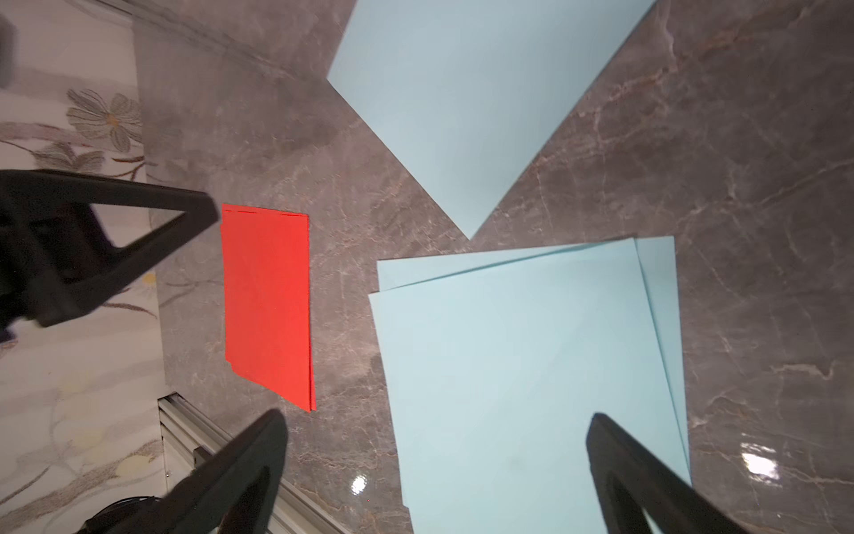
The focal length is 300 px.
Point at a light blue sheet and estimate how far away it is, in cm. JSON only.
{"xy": [464, 78], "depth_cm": 19.0}
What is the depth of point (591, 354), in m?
0.160
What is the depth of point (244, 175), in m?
0.360
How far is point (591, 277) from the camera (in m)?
0.157
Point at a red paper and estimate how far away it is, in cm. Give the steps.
Pixel: (265, 236)
Opposite edges: (263, 209), (271, 390)
Apparent size = √((271 − 263)² + (390 − 209)²) = 181 px
Physical size ≈ 19.9 cm
Depth = focal length × physical size / apparent size = 300 × 19.9 / 181 = 33.0 cm
